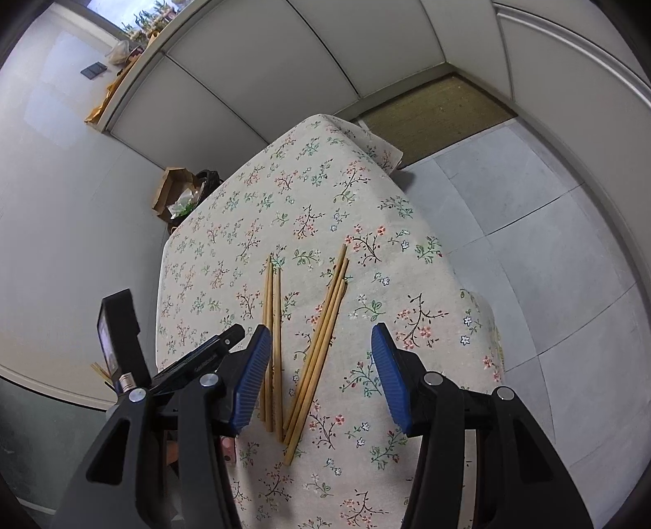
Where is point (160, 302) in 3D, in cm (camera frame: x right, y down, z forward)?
(-42.0, 9.6, 54.2)

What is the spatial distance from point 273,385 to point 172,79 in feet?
3.168

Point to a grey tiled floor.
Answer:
[551,264]

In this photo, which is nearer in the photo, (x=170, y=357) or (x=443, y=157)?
(x=170, y=357)

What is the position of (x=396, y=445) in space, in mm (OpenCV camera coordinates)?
(69, 175, 193)

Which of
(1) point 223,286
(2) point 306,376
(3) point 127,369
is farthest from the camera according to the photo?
(1) point 223,286

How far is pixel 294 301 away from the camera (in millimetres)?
332

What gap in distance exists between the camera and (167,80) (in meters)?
0.574

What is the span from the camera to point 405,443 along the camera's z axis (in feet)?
0.619

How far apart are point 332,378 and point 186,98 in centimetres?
96.9

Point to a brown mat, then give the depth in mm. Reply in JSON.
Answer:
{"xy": [434, 108], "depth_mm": 739}

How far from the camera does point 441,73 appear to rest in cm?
73.0

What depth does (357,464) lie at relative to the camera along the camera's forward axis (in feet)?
0.659

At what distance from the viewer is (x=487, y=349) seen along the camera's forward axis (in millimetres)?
191

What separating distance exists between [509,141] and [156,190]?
126.6 centimetres

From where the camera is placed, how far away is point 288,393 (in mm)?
280

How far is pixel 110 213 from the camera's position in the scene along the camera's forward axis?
0.604 metres

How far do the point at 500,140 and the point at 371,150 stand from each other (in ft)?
1.417

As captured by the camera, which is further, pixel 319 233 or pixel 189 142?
pixel 189 142
